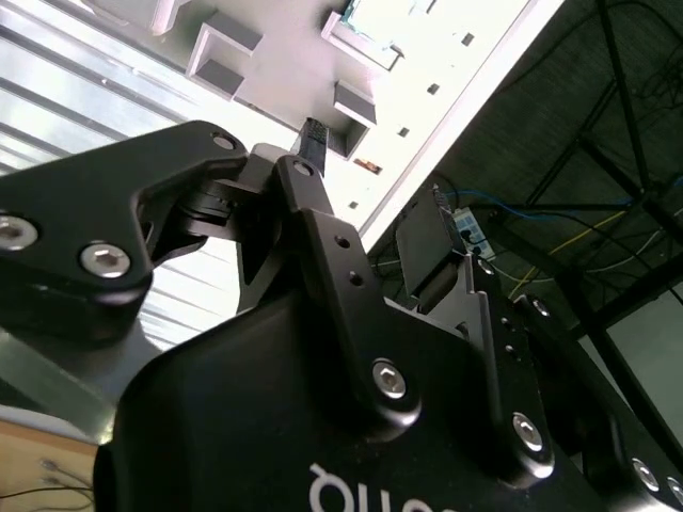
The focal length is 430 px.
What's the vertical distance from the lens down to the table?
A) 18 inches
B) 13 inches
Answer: B
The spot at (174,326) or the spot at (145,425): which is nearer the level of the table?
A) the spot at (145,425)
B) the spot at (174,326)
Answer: B
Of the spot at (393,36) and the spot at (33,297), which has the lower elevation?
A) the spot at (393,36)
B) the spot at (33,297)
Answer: A
